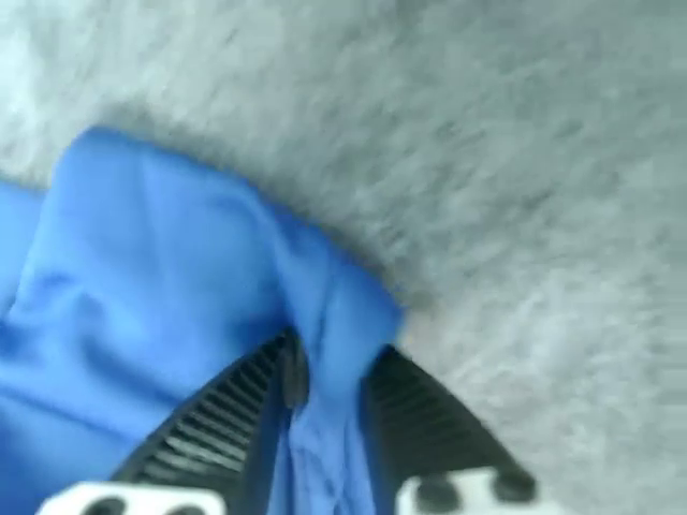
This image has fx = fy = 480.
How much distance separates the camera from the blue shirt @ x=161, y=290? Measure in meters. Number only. 0.119
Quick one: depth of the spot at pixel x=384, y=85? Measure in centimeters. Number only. 11.0
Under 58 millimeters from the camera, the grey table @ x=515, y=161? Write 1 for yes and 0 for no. 0
